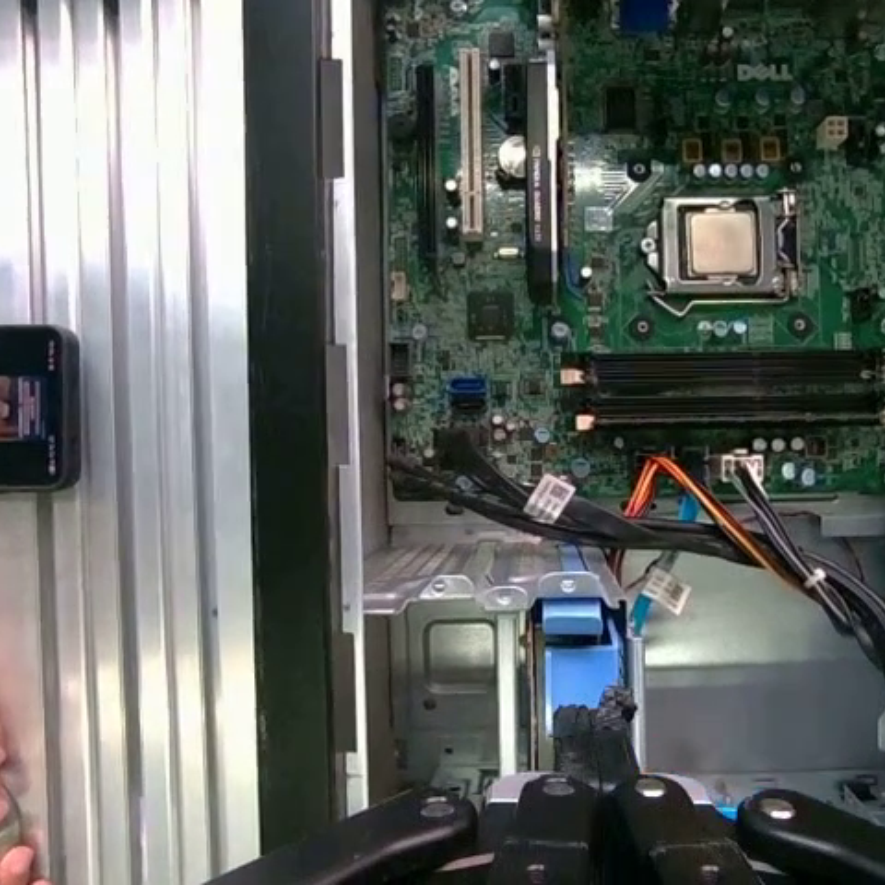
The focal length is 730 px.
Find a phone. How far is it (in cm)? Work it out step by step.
Location: (13, 406)
Opposite edges: (18, 325), (18, 489)
Size in the image = 489 - 325 = 164 px
Physical size: about 7.9 cm
Depth = focal length * physical size / size in the image = 730 * 7.9 / 164 = 35.2 cm
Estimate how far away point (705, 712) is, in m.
0.37
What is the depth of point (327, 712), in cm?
18.8
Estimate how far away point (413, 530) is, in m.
0.36
